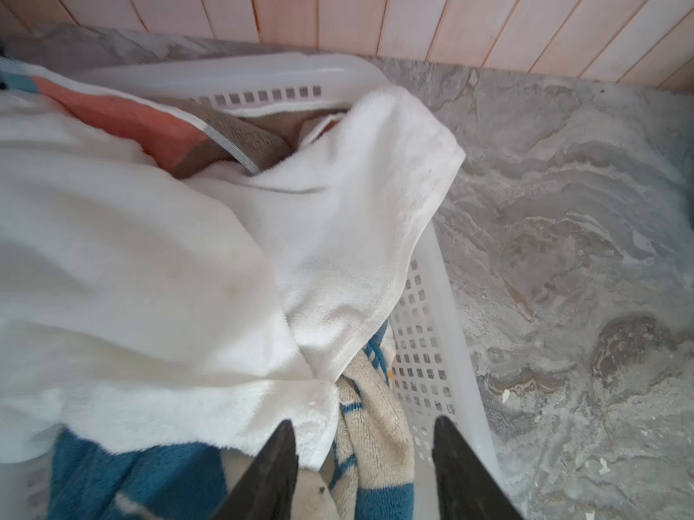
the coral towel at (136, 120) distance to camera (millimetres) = 205
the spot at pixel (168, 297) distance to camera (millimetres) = 153
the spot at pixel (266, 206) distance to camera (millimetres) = 225
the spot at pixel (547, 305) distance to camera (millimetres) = 305
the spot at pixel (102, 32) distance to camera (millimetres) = 335
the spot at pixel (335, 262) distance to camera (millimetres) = 237
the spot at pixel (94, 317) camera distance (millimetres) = 139
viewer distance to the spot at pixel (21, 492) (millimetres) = 157
